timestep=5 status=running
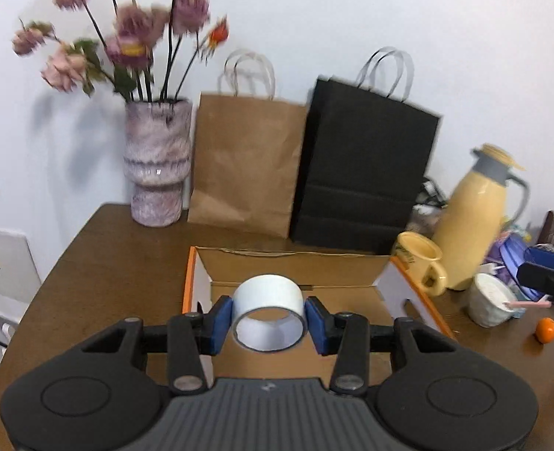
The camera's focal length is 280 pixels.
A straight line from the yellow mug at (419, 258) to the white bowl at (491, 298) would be 17.3 centimetres long.
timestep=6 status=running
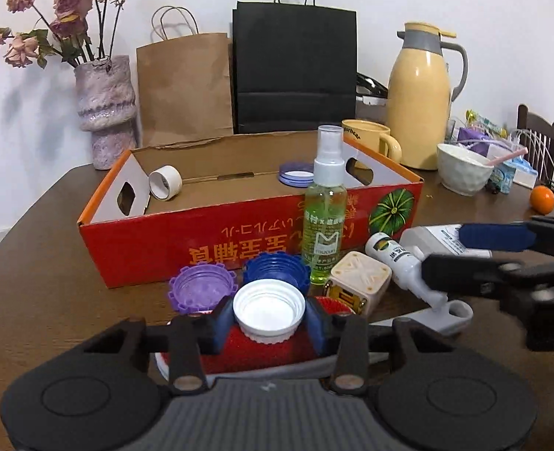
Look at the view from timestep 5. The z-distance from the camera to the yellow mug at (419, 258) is 46.1 centimetres.
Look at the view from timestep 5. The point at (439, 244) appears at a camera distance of 51.9 centimetres.
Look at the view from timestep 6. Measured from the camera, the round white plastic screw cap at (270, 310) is 13.9 centimetres away.
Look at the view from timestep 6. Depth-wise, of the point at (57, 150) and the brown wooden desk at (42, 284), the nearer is the brown wooden desk at (42, 284).
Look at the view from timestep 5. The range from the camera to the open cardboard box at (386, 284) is 43.6 centimetres.
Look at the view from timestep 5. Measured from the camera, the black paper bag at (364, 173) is 50.4 centimetres away.
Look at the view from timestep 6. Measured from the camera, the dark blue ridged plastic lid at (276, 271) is 21.8 centimetres away.
